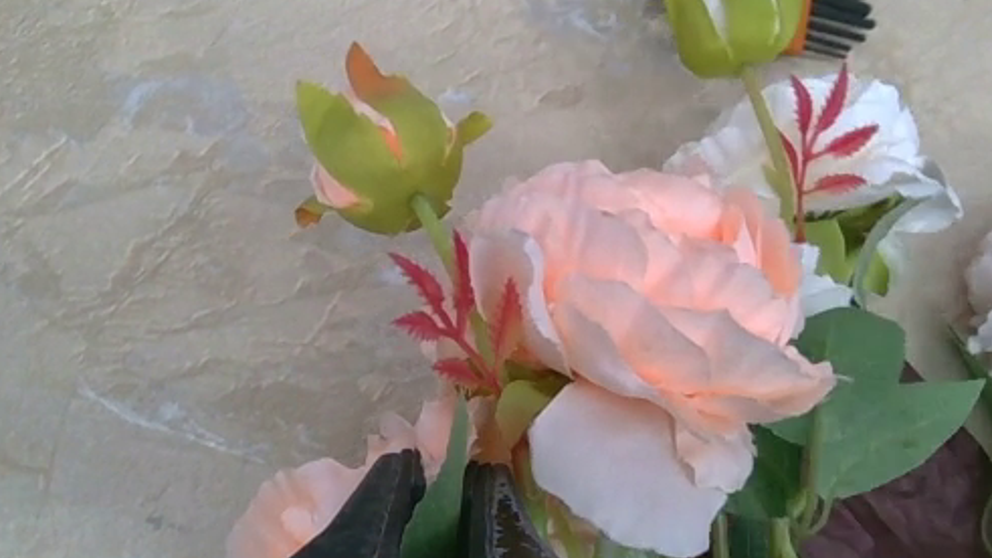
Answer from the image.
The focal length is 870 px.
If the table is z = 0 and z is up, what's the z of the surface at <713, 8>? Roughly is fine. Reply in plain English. It's 6 cm up.
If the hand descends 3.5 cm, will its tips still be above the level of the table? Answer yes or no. Yes.
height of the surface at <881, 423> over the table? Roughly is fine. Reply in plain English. Its height is 6 cm.
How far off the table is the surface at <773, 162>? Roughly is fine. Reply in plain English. Its height is 6 cm.
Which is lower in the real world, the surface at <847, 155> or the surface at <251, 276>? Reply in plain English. It's the surface at <251, 276>.
